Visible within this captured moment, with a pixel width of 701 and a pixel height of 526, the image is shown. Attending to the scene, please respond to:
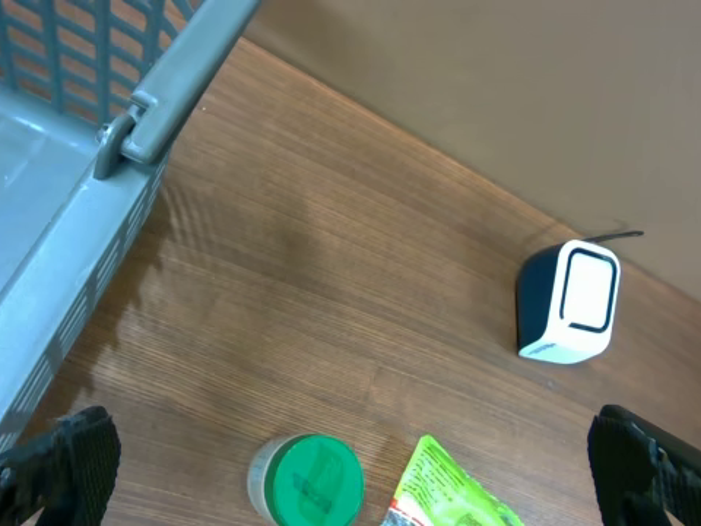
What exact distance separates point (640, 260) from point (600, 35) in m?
0.363

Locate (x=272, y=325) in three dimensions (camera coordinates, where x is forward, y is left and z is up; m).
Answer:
(0.430, 0.071, -0.056)

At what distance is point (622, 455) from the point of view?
0.083 m

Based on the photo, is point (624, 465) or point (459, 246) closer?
point (624, 465)

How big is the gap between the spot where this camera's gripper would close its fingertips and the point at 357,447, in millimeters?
353

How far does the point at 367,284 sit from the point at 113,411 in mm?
249

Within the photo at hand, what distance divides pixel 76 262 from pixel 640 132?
1.703ft

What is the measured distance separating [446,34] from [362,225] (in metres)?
0.202

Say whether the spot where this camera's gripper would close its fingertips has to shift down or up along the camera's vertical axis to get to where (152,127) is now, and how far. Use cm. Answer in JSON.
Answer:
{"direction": "up", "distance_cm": 7.6}

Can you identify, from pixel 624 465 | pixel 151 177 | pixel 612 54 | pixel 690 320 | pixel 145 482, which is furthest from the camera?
pixel 690 320

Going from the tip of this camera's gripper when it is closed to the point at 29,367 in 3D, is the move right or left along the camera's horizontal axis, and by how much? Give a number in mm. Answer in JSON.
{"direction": "left", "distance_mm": 81}

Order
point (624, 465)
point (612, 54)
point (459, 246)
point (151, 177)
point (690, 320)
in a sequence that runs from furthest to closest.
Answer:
1. point (690, 320)
2. point (459, 246)
3. point (612, 54)
4. point (151, 177)
5. point (624, 465)

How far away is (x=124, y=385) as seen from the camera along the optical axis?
36.9cm

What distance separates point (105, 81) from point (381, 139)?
0.301 m

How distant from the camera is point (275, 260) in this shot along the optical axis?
1.484 ft

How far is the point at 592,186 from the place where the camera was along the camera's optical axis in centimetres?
55.6

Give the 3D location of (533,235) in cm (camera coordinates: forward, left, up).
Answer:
(59.6, -23.2, 3.4)

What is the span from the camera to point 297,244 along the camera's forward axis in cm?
46.6

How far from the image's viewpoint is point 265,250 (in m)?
0.452

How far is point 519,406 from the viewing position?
503 mm

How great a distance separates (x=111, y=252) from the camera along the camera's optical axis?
15.3cm

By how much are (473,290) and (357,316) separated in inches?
5.87

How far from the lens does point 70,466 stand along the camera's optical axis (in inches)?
3.16

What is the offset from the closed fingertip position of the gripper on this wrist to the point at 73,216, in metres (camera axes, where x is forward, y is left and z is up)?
(0.041, 0.080, 0.047)

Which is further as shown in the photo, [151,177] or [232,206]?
[232,206]

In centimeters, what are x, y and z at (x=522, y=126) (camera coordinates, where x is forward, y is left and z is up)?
(51.4, -18.7, 14.9)

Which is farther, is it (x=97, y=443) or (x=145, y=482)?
(x=145, y=482)
